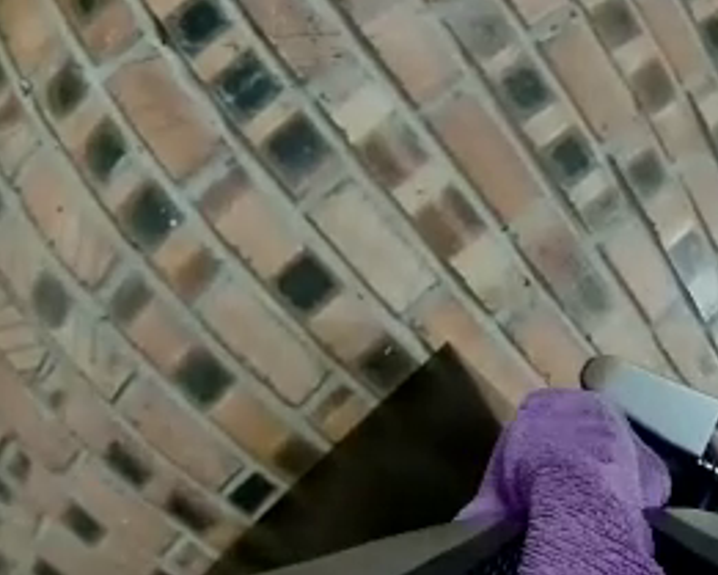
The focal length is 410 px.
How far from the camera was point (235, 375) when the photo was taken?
384 millimetres

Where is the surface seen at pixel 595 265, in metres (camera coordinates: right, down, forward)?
(0.217, -0.022, 0.348)

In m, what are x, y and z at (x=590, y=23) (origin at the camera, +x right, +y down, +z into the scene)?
(0.185, -0.251, 0.303)

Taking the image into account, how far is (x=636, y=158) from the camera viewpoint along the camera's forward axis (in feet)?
1.064

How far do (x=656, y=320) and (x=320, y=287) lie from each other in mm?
336

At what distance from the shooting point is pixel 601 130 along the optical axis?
12.69 inches

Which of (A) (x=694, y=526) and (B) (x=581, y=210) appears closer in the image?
(A) (x=694, y=526)

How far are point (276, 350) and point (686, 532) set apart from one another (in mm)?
344

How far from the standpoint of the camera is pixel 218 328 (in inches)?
14.81

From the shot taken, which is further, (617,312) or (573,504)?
(617,312)

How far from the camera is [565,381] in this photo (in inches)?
14.68

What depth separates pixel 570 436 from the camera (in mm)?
94

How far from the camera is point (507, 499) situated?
3.80 inches

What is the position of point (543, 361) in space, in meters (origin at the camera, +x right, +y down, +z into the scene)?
(0.170, 0.074, 0.369)

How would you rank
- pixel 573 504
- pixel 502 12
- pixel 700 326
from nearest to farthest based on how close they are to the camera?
pixel 573 504
pixel 502 12
pixel 700 326

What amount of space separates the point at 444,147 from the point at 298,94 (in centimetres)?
12.3

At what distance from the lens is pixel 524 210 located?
34.2 cm

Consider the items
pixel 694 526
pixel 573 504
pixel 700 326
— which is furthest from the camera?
pixel 700 326

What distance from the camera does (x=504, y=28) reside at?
12.30 inches

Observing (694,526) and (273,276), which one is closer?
(694,526)

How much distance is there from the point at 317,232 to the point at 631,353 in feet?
1.082

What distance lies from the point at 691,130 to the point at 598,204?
143 mm
